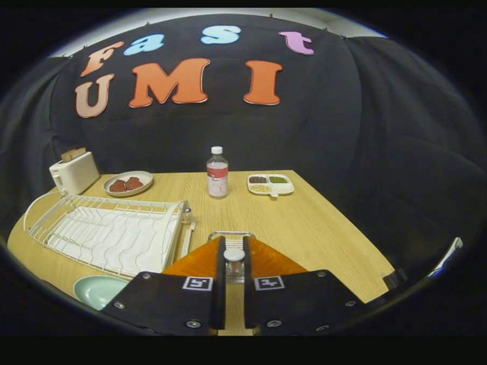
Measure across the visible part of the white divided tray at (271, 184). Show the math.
Actual size ≈ 16.0 cm
Edge pixels: (247, 185), (293, 185)
Apparent size = 293 - 247 = 46 px
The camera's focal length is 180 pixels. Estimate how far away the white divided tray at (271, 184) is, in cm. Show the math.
Depth = focal length × actual size / apparent size = 180 × 16.0 / 46 = 62.6 cm
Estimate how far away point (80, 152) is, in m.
0.509
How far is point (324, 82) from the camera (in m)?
0.573
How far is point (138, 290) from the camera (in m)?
0.056
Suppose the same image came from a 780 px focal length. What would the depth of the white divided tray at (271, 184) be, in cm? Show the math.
Depth = focal length × actual size / apparent size = 780 × 16.0 / 46 = 271.3 cm
